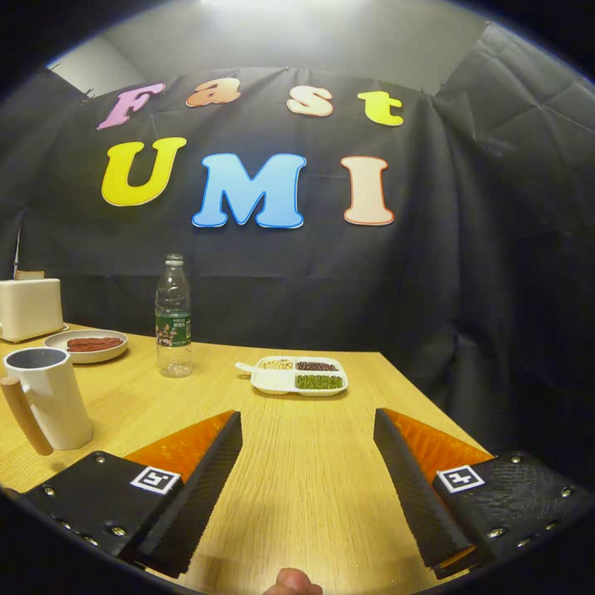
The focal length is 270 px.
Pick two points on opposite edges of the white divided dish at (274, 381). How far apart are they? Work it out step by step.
Physical size ≈ 16.1 cm
Edge pixels: (250, 374), (347, 378)
Size in the image = √((347 − 250)² + (378 − 374)²) = 97 px
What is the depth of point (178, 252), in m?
0.759
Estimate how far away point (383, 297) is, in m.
0.816
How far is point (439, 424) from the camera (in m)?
0.283
